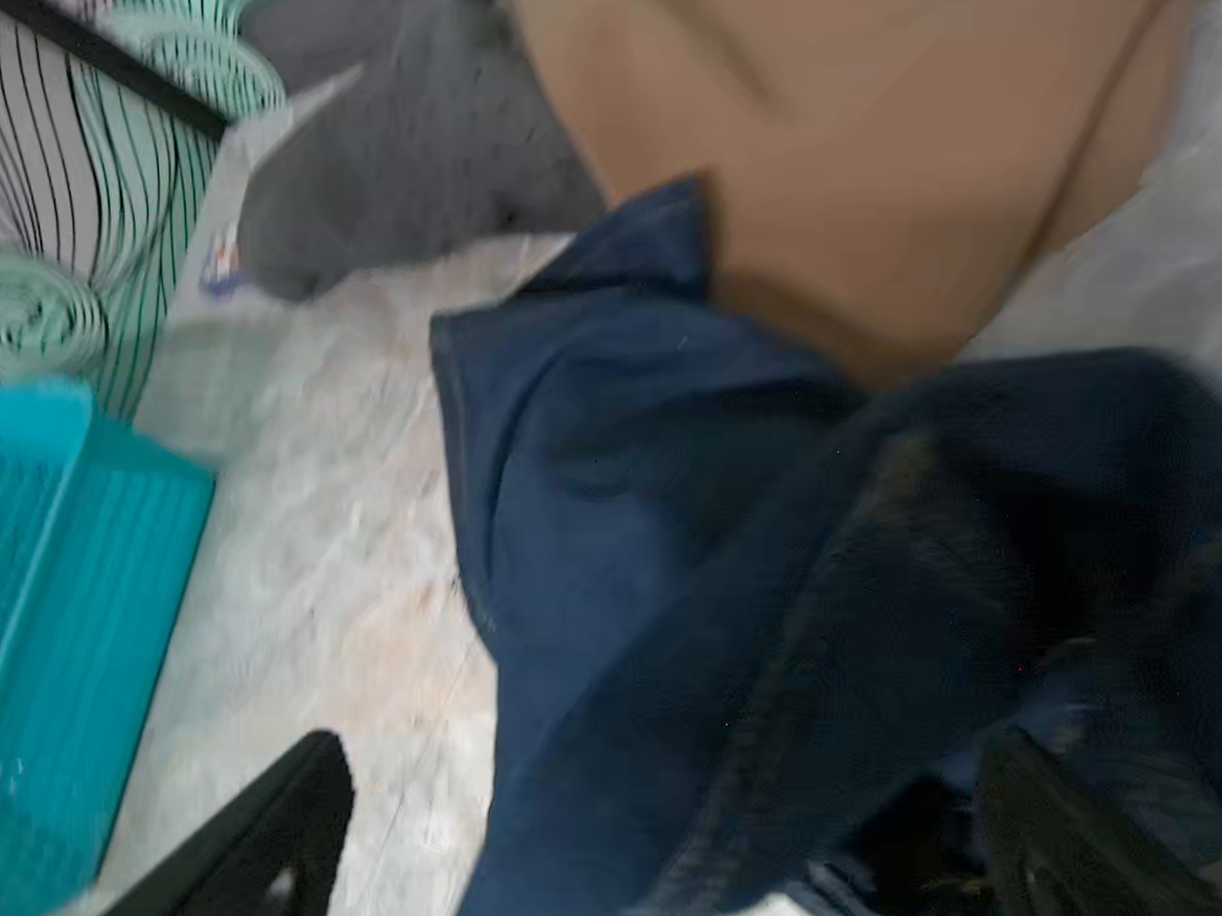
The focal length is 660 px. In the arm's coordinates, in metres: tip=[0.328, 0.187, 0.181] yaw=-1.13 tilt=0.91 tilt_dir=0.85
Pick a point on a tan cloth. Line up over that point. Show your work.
Tan cloth: pixel (866, 20)
Going straight down, the gripper lands at: (854, 701)
Error right in the image ≈ 0.036 m
Error up in the image ≈ 0.269 m
Image right, in the arm's axes = (cos(yaw), sin(yaw)) = (cos(-1.13), sin(-1.13)) = (0.427, -0.904)
Image up, in the arm's axes = (-sin(yaw), cos(yaw)) = (0.904, 0.427)
Move = error right · image right + error up · image up = 0.036 · (0.427, -0.904) + 0.269 · (0.904, 0.427) = (0.259, 0.082) m
New position = tip + move = (0.328, 0.187) + (0.259, 0.082) = (0.587, 0.269) m
Length of the move = √(0.259² + 0.082²) = 0.272 m
Already lined up (within 0.02 m)? 0.272 ≥ 0.02, so no
